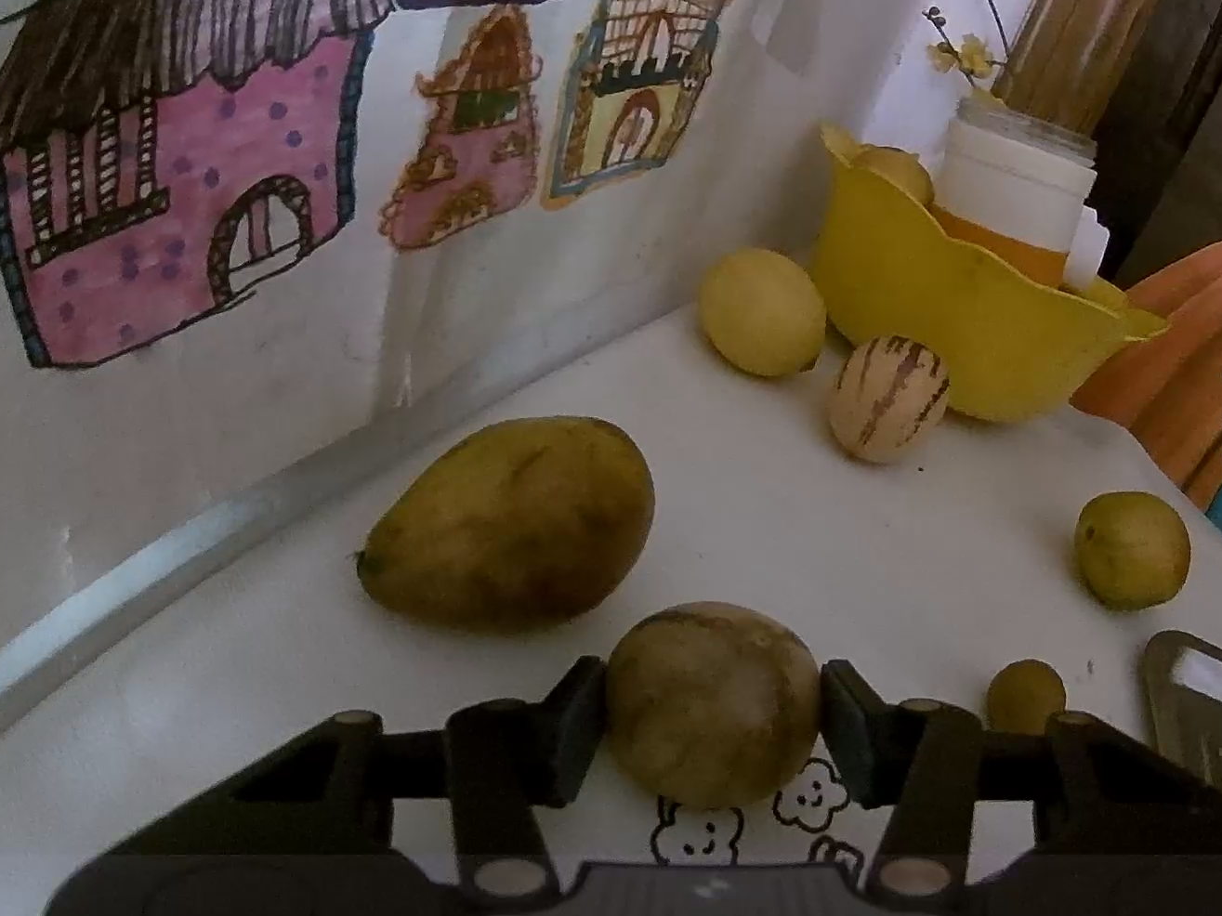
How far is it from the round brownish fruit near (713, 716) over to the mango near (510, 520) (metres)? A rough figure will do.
0.06
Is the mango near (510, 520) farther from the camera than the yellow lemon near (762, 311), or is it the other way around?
yellow lemon
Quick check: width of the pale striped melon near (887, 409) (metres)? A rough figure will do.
0.04
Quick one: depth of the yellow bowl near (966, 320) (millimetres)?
295
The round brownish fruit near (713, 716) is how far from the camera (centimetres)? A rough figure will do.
14
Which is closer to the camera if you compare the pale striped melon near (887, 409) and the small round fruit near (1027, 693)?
small round fruit
